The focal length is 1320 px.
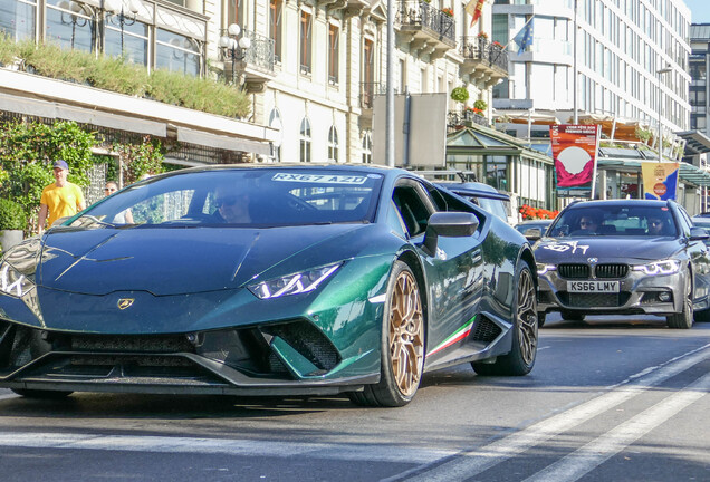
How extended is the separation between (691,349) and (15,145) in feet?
48.3

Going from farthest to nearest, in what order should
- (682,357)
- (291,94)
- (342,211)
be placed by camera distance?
(291,94) → (682,357) → (342,211)

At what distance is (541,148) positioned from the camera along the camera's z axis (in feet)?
209

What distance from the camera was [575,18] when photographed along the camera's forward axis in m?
60.5

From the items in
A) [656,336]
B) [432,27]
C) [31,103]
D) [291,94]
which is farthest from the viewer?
[432,27]

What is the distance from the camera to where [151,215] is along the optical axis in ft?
23.2

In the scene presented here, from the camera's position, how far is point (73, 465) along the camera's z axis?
4.94 meters

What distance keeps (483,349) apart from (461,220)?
3.86 feet

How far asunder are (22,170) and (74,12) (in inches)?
201

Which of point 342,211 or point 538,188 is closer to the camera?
point 342,211

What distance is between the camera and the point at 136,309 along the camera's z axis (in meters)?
5.91

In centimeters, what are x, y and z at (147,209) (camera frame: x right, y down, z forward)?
(-113, -17, 722)

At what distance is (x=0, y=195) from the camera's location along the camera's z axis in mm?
22625

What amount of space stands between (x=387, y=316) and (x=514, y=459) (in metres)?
1.37

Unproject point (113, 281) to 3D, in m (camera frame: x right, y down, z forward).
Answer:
(-1.11, 0.19, 6.08)

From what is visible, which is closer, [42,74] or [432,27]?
[42,74]

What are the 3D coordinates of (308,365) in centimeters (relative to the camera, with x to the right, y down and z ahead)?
(-21, 56, 600)

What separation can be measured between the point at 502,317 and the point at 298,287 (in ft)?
8.78

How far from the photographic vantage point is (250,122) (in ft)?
100

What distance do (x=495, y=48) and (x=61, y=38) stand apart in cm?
3718

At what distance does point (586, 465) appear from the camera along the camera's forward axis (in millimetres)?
5090

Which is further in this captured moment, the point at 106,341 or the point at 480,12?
the point at 480,12

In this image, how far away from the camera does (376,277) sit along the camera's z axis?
6.39 m
